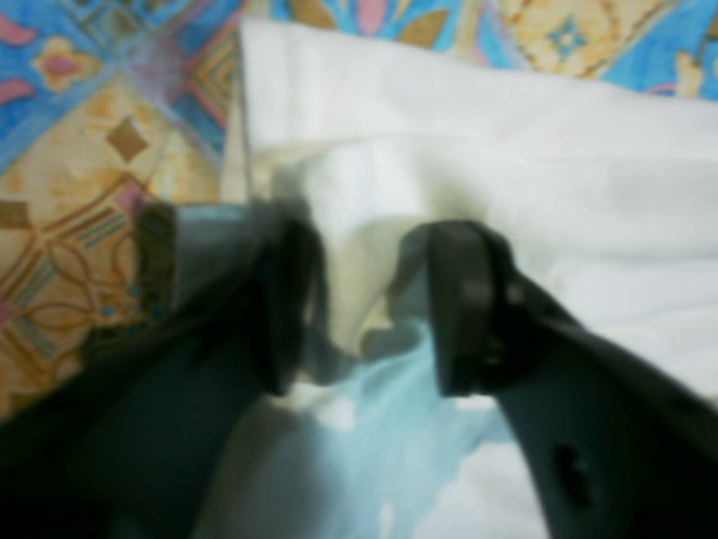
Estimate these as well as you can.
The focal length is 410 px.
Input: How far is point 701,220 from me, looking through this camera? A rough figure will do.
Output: The camera depth at point 701,220 is 5 inches.
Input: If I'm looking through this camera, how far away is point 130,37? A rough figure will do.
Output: In camera coordinates, point 130,37 has a depth of 4 inches.
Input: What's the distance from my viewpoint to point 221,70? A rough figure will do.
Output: As far as I can tell, point 221,70 is 4 inches from the camera.
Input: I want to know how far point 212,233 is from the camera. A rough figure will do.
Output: The range from the camera to point 212,233 is 4 inches.
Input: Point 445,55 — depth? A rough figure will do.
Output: Seen from the camera, point 445,55 lies at a depth of 4 inches.
